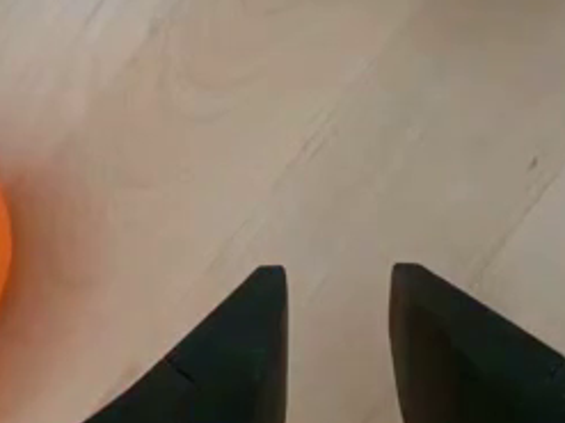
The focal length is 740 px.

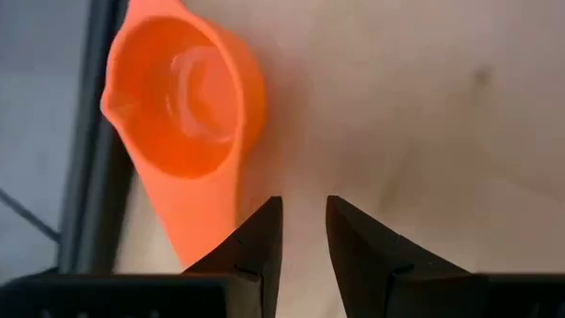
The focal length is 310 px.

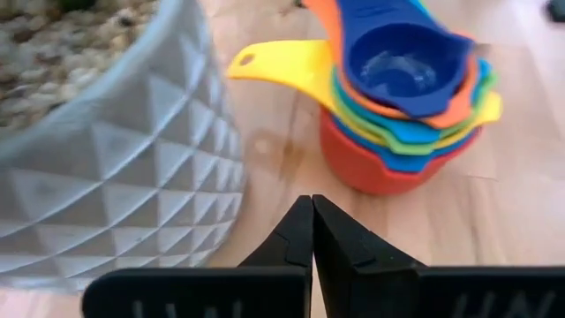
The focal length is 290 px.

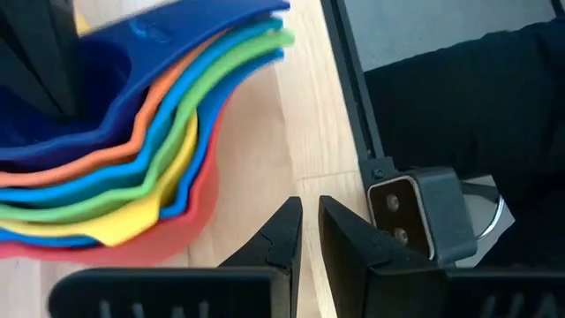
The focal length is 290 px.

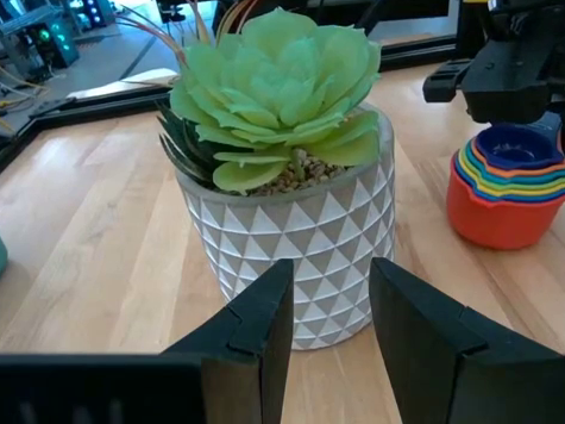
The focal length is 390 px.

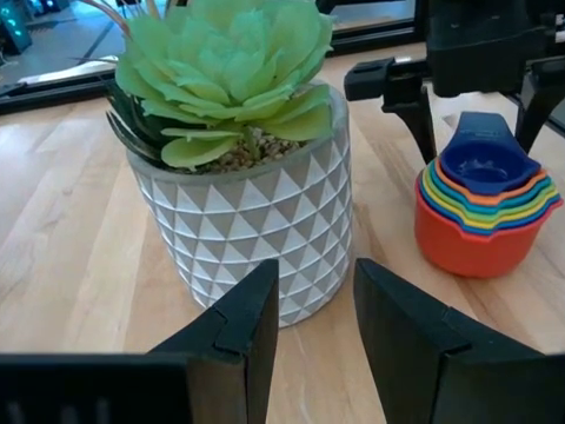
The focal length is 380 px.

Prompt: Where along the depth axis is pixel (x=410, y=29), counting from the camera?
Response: ~620 millimeters.

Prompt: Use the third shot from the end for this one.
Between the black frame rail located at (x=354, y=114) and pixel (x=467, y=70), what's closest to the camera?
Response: The black frame rail located at (x=354, y=114).

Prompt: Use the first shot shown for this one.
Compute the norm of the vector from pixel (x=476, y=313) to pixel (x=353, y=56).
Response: ~90 millimeters.

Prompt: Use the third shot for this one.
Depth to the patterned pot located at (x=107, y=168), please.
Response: ~66 millimeters.

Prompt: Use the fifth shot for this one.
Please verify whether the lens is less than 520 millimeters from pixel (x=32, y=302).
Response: Yes.

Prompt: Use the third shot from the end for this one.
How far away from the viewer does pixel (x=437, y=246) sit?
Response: ~116 millimeters.

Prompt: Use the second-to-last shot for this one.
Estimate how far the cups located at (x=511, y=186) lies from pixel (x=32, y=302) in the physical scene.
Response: ~390 millimeters.

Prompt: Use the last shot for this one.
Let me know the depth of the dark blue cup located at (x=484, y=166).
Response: ~239 millimeters.

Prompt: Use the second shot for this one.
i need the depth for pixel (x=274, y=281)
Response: ~76 millimeters.

